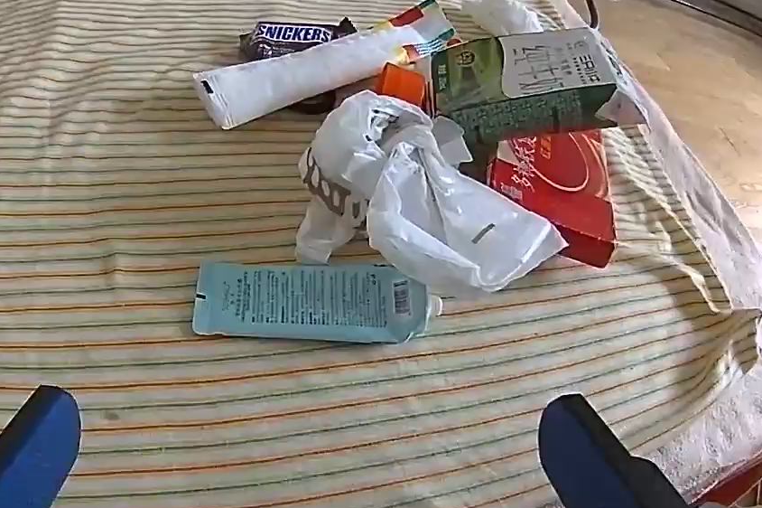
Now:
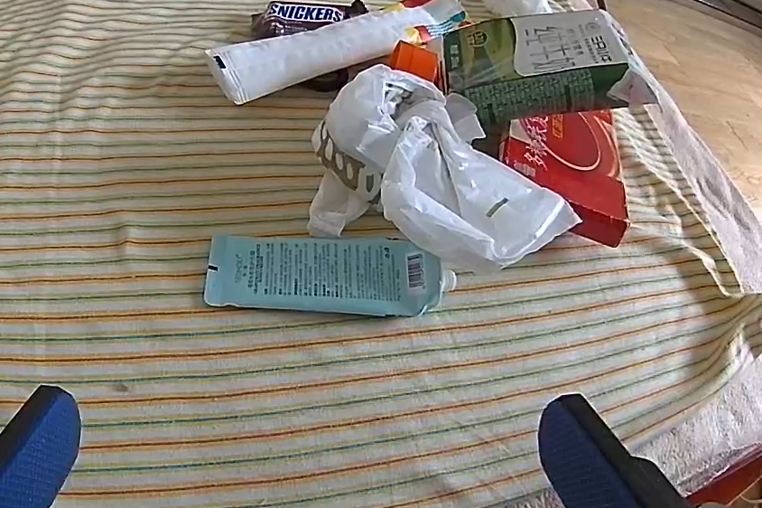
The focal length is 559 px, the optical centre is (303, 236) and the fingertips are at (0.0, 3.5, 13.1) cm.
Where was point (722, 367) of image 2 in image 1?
[711, 384]
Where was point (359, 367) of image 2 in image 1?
[346, 393]
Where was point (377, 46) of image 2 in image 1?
[365, 67]
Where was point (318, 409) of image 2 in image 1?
[305, 436]
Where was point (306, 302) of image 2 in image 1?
[293, 330]
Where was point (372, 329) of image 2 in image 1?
[359, 355]
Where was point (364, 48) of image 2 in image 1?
[351, 69]
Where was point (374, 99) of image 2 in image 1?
[359, 127]
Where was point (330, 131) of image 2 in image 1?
[316, 158]
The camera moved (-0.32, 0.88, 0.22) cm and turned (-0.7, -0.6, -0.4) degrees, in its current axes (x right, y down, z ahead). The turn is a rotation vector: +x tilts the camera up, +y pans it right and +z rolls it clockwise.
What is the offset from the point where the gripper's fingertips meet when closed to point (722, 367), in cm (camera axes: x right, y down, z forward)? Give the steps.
In image 1: (711, 384)
Lens distortion: too large to triangulate
Depth ≈ 23.9 cm
Right of the camera ≈ 23.3 cm
Down from the camera ≈ 7.3 cm
From the fingertips = (right, down, depth) − fingertips = (23.3, 7.3, 23.9) − (0.0, 3.5, 13.1) = (23.3, 3.8, 10.8) cm
If I closed now, would that point be between the fingertips? no
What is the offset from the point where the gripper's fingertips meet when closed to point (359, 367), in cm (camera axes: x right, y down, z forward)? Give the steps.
In image 1: (346, 393)
Lens distortion: too large to triangulate
Depth ≈ 22.2 cm
Right of the camera = (x − centre x) × depth / focal length = (359 − 303) × 22.2 / 559 = 2.2 cm
Down from the camera = (y − centre y) × depth / focal length = (367 − 236) × 22.2 / 559 = 5.2 cm
From the fingertips = (right, down, depth) − fingertips = (2.2, 5.2, 22.2) − (0.0, 3.5, 13.1) = (2.2, 1.7, 9.1) cm
If I closed now, would that point be between the fingertips? no
